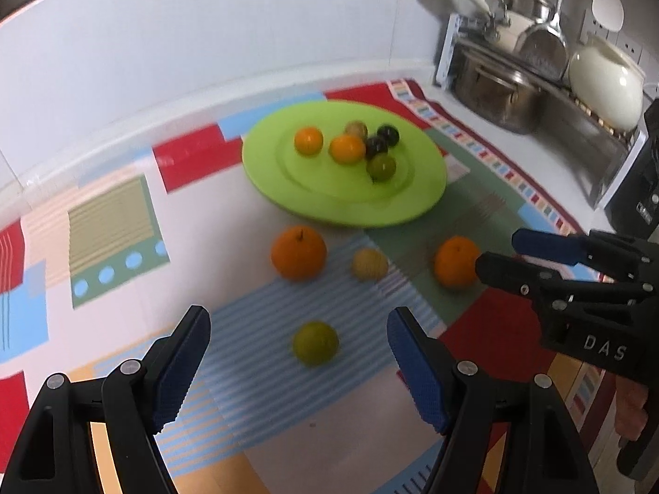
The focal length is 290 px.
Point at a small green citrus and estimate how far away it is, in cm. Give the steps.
Location: (315, 343)
Edge pixels: (298, 360), (332, 327)
Apparent span = sqrt((332 - 298)^2 + (360 - 327)^2) = 47 px
Physical span: about 2.9 cm
Distance from the camera = focal length * physical span / apparent span = 290 * 2.9 / 47 = 17.9 cm
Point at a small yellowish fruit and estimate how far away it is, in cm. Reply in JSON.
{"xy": [368, 264], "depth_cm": 20.1}
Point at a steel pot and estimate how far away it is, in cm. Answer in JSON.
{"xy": [496, 94], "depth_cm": 35.5}
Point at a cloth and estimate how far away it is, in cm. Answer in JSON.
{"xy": [115, 227], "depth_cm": 24.6}
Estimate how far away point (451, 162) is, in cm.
31.4
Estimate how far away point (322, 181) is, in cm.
27.6
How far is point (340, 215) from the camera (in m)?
0.232
